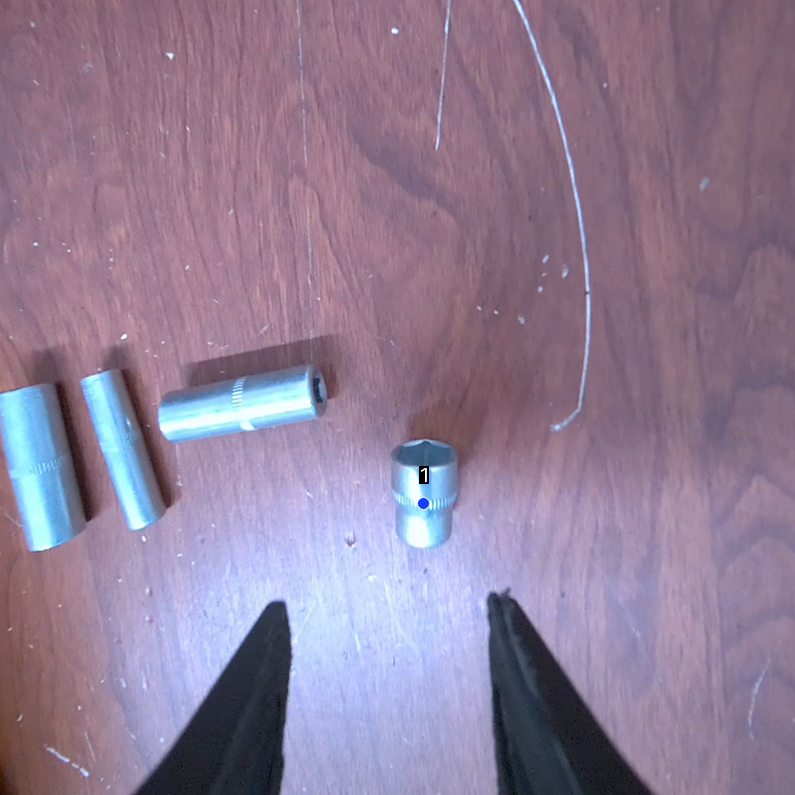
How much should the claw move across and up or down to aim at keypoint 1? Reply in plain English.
5 mm right and 0 mm up.

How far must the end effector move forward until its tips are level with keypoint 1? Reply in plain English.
Approx. 34 mm.

